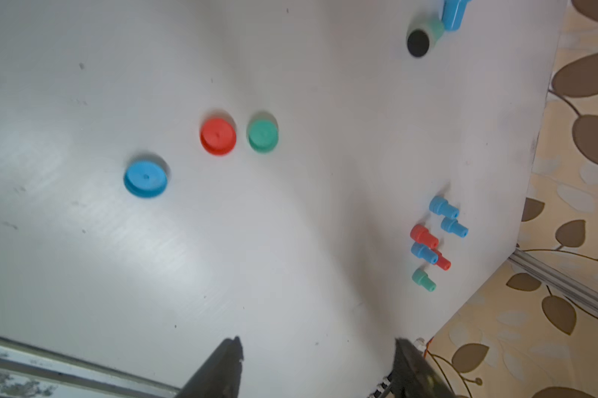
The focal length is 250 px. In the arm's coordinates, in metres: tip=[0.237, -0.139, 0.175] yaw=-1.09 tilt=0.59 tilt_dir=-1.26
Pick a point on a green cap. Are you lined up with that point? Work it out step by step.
Green cap: pixel (263, 135)
Spot straight below the gripper: (209, 182)
Error right in the image ≈ 0.050 m
Error up in the image ≈ 0.029 m
Image right, in the arm's axes = (cos(yaw), sin(yaw)) = (cos(-1.09), sin(-1.09)) = (0.462, -0.887)
Image up, in the arm's axes = (-sin(yaw), cos(yaw)) = (0.887, 0.462)
Move = error right × image right + error up × image up = 0.050 × (0.462, -0.887) + 0.029 × (0.887, 0.462) = (0.049, -0.031) m
New position = tip + move = (0.237, -0.139) + (0.049, -0.031) = (0.286, -0.170) m
Length of the move = √(0.049² + (-0.031)²) = 0.058 m
Lined up (within 0.02 m)? 0.058 ≥ 0.02, so no
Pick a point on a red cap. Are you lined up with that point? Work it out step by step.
Red cap: pixel (217, 137)
Spot straight below the gripper: (209, 182)
Error right in the image ≈ 0.013 m
Error up in the image ≈ 0.034 m
Image right, in the arm's axes = (cos(yaw), sin(yaw)) = (cos(-1.09), sin(-1.09)) = (0.462, -0.887)
Image up, in the arm's axes = (-sin(yaw), cos(yaw)) = (0.887, 0.462)
Move = error right × image right + error up × image up = 0.013 × (0.462, -0.887) + 0.034 × (0.887, 0.462) = (0.036, 0.004) m
New position = tip + move = (0.237, -0.139) + (0.036, 0.004) = (0.273, -0.135) m
Length of the move = √(0.036² + 0.004²) = 0.036 m
Lined up (within 0.02 m)? 0.036 ≥ 0.02, so no
